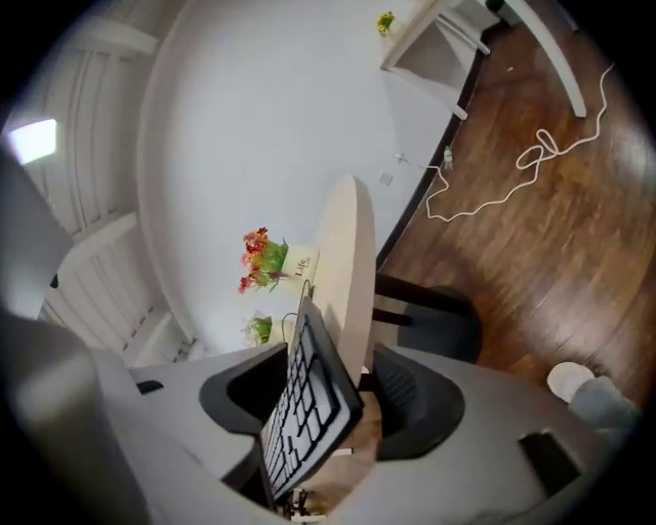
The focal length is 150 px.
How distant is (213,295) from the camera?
1916 mm

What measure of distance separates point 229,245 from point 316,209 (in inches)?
39.97

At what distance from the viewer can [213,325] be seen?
2.308 meters

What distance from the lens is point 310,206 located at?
49.84 inches

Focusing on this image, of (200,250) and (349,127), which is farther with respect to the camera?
(200,250)

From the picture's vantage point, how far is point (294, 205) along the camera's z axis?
1.265m

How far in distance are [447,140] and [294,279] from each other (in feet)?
5.040

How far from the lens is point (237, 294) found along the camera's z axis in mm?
1903

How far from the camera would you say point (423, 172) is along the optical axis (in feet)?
3.511

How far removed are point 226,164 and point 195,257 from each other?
1215mm

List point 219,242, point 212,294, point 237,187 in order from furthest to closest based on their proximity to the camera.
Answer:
point 212,294 → point 219,242 → point 237,187

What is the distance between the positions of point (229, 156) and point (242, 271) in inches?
47.35

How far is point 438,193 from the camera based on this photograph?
1.001m

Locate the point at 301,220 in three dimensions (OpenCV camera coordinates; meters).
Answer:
(-0.230, -0.367, 1.345)

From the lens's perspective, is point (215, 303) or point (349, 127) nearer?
point (349, 127)

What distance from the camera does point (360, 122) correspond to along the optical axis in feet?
2.939

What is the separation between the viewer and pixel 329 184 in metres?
1.153

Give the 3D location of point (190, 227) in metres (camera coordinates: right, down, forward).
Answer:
(-1.514, -0.387, 1.359)

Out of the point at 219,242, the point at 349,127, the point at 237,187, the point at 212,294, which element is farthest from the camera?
the point at 212,294

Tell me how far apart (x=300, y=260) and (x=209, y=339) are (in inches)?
144.99

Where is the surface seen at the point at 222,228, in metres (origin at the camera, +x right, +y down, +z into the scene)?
(-1.059, -0.345, 1.380)

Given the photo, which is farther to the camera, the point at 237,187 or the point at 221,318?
the point at 221,318

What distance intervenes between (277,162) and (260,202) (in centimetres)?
36.9
